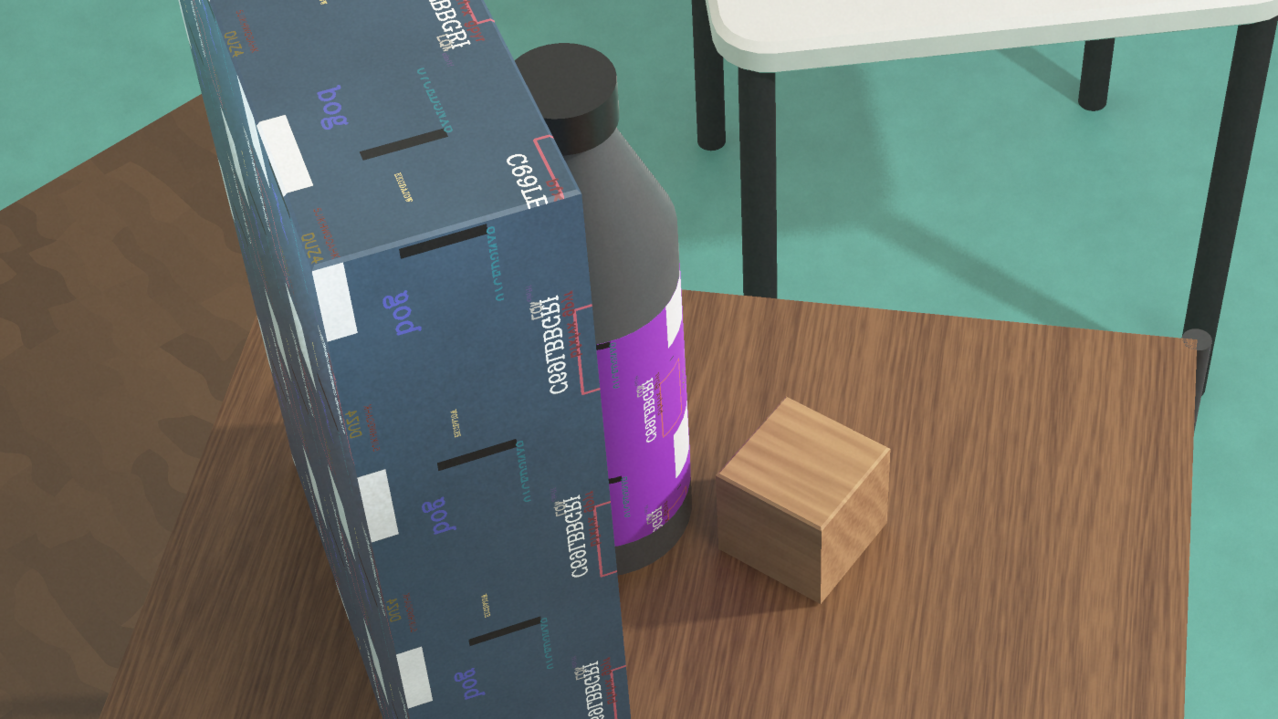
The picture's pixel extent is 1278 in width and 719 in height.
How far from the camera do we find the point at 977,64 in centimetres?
239.0

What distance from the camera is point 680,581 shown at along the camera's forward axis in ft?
2.407

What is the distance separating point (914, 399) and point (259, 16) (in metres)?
0.331

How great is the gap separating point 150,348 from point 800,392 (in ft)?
1.689

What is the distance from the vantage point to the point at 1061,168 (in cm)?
228.3

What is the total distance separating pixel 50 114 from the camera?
2.408 metres

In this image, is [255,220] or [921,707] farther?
[921,707]

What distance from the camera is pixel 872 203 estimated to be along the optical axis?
2.265m

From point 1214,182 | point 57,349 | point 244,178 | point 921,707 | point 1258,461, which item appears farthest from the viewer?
point 1258,461

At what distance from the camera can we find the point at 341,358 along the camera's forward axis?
47.9 centimetres

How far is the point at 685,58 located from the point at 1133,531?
1721 mm

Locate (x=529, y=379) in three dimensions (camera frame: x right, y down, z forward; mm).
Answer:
(-23, 4, 503)

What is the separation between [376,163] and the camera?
477mm

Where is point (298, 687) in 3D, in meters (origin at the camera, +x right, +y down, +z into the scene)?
(-0.103, 0.099, 0.714)

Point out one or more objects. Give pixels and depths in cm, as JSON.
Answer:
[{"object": "cube", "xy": [802, 499], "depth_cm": 70.4}]

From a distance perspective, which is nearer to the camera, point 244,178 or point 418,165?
point 418,165

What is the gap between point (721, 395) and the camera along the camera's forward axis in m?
0.784

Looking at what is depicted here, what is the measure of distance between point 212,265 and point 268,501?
49.4 centimetres
